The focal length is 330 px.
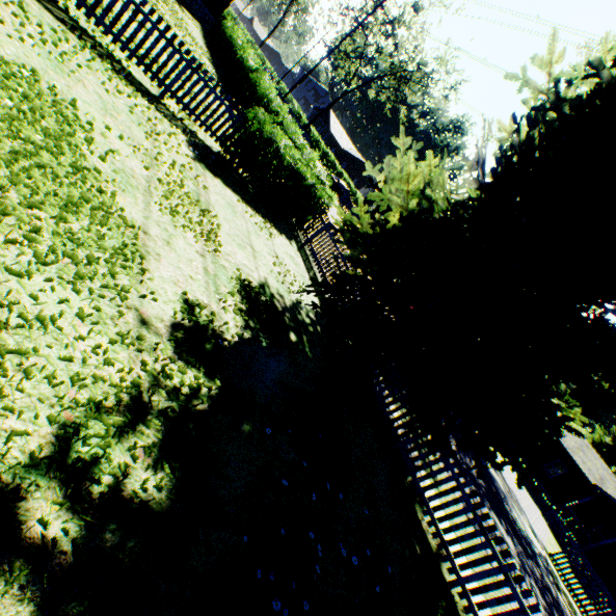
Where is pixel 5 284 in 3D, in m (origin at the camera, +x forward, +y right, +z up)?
(2.73, -2.54, 0.21)

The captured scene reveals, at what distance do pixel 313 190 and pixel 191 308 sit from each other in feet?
25.8

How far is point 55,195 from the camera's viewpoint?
12.1 feet

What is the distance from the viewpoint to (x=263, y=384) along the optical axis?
5.05 m

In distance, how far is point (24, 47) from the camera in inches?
188

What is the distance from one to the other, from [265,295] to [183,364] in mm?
3164

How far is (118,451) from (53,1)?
8882 millimetres

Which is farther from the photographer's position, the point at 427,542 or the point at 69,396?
the point at 427,542

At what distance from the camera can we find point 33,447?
2305 millimetres

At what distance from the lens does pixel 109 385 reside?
3.00 meters

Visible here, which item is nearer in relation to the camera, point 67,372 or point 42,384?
point 42,384

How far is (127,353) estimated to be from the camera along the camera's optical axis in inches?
132

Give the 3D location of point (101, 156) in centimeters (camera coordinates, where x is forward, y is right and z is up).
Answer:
(477, -305, 224)

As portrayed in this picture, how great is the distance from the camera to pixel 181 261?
5072 mm

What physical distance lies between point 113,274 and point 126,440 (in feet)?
6.11

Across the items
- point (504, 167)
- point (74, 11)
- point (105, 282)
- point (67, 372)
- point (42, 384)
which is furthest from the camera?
point (74, 11)

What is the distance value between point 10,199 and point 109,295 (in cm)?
126

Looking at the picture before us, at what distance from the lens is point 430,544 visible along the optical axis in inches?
267

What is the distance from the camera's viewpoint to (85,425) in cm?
264

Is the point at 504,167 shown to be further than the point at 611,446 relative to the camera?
No

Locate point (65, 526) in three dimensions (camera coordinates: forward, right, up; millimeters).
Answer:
(2225, -1619, -1449)

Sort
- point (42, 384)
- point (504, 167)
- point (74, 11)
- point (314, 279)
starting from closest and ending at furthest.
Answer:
point (42, 384)
point (314, 279)
point (504, 167)
point (74, 11)

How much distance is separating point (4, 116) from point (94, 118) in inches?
71.2
